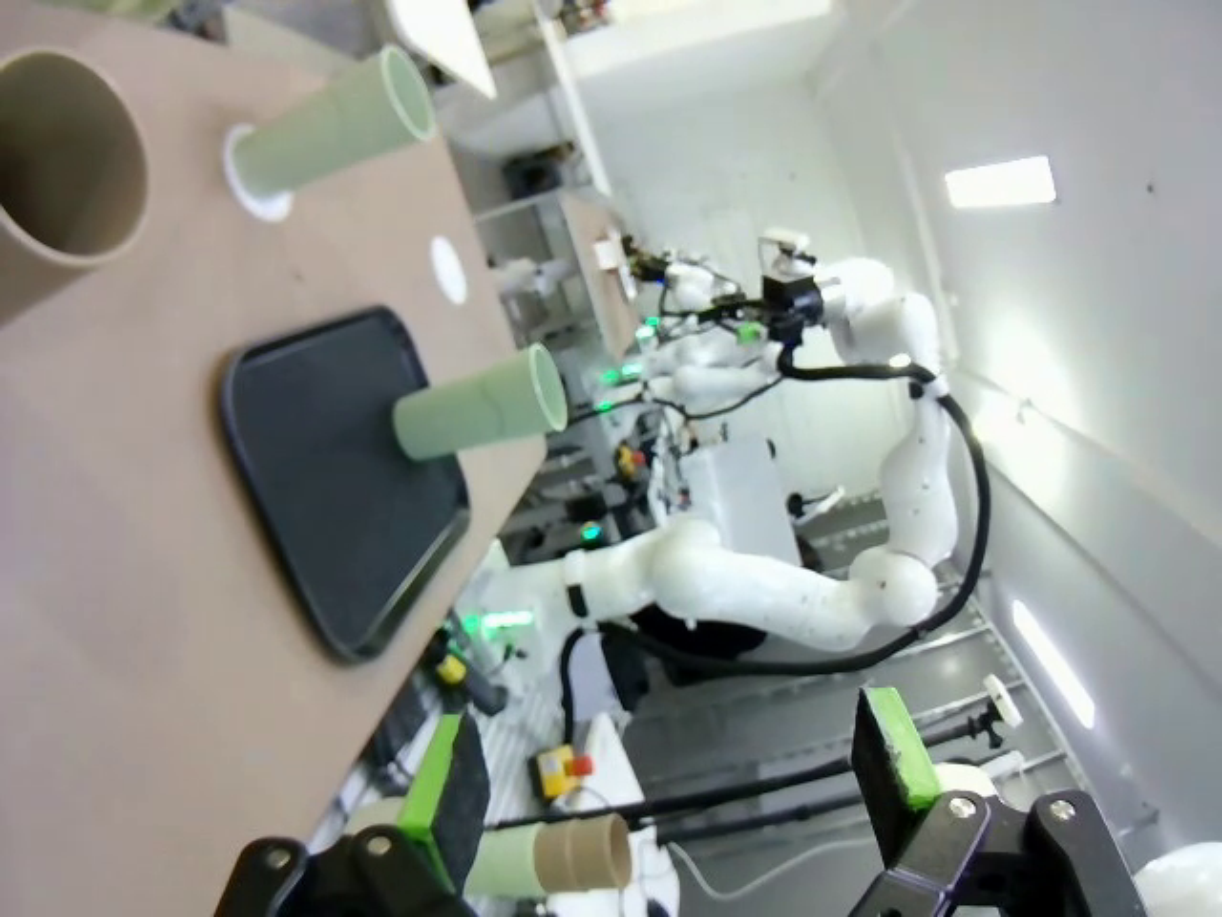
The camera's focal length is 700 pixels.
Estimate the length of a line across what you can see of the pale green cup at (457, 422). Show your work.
Real size ≈ 17.6 cm
Edges: (400, 446), (559, 382)
Size in the image = √((559 - 400)² + (446 - 382)²) = 171 px
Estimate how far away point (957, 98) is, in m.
2.902
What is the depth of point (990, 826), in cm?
8.6
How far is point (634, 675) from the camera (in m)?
2.649
